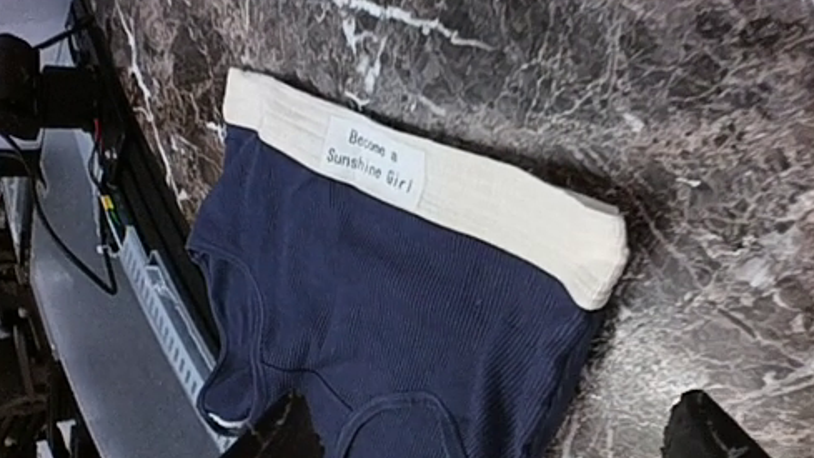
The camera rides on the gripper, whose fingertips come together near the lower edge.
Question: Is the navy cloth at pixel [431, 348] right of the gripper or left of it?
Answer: left

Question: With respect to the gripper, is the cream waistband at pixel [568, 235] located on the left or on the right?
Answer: right

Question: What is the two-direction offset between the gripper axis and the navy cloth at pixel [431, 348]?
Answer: left: 2.7 centimeters / down: 9.9 centimeters

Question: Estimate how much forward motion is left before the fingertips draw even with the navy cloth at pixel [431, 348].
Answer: 12.9 centimeters

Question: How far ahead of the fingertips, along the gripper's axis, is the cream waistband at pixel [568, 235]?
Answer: 11.0 centimeters

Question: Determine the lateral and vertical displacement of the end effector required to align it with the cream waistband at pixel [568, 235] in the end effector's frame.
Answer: right: 2.8 centimeters / down: 2.4 centimeters

